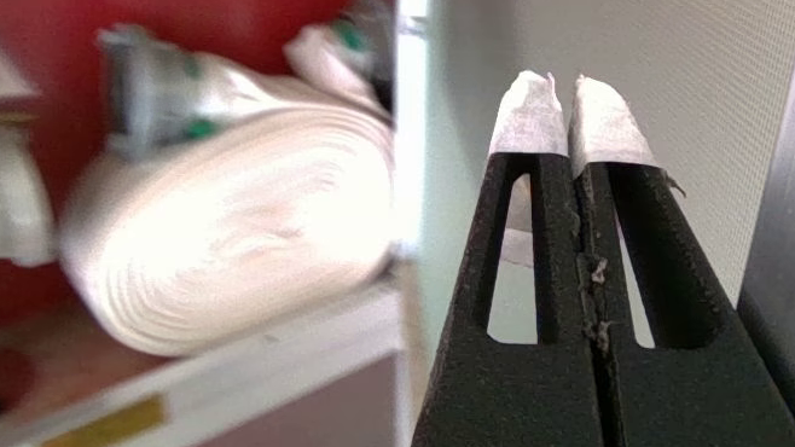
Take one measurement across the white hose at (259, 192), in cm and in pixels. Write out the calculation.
Real size: about 26.5 cm
Edges: (116, 338), (346, 105)
Size in pixels = sqrt((346 - 116)^2 + (338 - 105)^2) = 327 px
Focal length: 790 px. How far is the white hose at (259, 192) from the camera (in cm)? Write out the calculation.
Distance from the camera = focal length * real size / size in pixels = 790 * 26.5 / 327 = 64.0 cm
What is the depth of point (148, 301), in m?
0.64
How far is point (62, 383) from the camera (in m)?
0.62
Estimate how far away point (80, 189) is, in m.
0.65
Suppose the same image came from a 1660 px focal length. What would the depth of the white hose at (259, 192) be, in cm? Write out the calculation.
Distance from the camera = focal length * real size / size in pixels = 1660 * 26.5 / 327 = 134.5 cm
